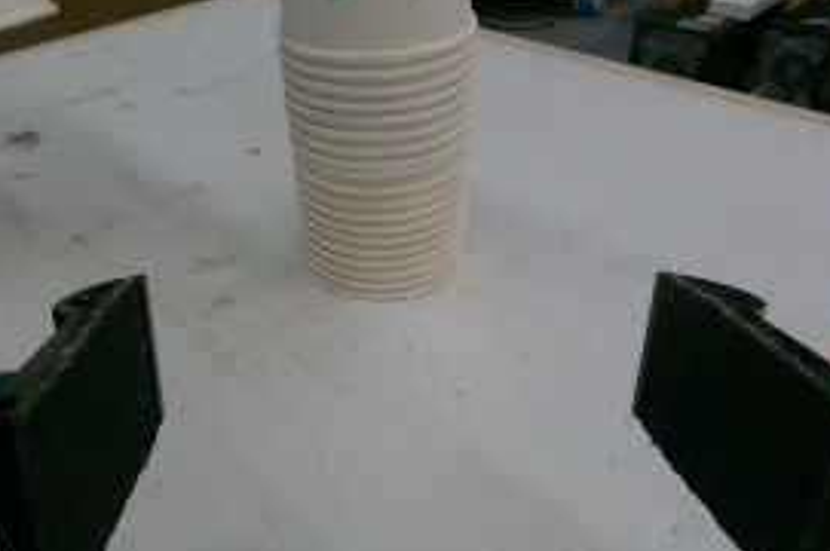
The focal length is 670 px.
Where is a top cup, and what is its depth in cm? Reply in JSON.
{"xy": [353, 19], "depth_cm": 21.0}
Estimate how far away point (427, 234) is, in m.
0.265
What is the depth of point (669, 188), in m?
0.337
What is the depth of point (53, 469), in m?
0.076
